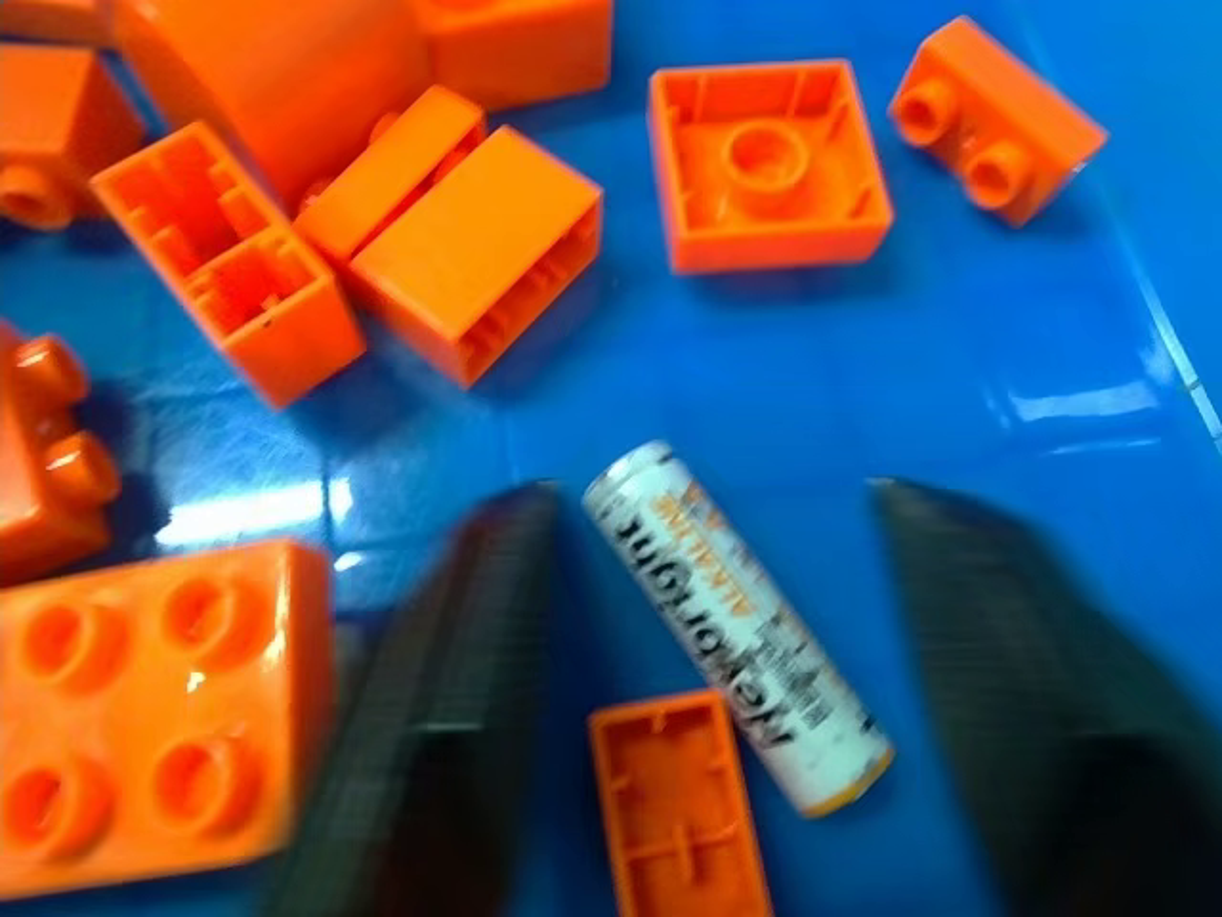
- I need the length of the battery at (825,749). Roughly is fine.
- 0.05 meters
